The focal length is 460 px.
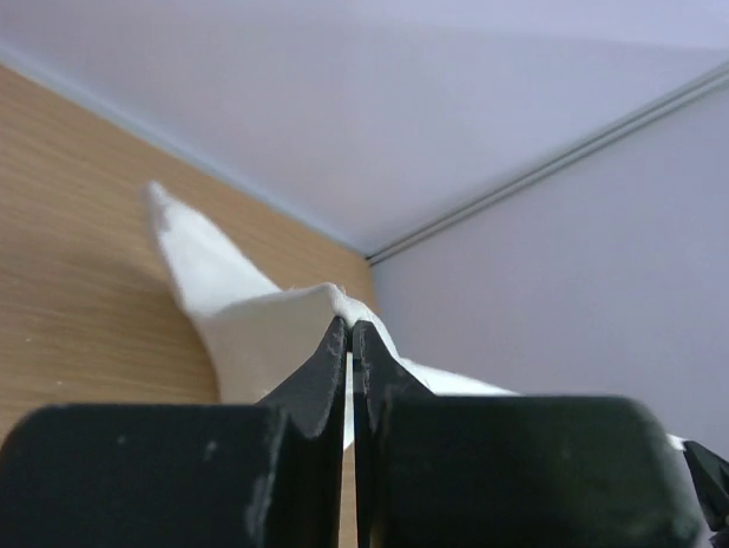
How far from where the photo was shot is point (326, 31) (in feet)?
2.27

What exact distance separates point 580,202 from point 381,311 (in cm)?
54.1

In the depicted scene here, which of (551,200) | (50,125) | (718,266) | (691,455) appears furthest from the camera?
(551,200)

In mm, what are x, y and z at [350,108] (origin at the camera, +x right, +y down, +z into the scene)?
(-24, -296, 825)

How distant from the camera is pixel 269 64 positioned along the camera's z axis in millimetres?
725

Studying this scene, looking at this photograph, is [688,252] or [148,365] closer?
[148,365]

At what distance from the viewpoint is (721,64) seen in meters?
0.85

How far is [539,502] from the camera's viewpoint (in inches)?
1.18

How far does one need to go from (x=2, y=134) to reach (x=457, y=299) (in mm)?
885

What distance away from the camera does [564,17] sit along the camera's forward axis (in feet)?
2.36

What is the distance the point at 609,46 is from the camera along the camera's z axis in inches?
30.65

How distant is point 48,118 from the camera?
2.112ft

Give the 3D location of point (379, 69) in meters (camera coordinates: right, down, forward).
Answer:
(0.024, -0.338, 0.762)

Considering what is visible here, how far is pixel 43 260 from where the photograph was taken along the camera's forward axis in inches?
22.10

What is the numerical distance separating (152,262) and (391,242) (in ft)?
2.19

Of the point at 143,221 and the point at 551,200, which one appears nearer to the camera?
the point at 143,221
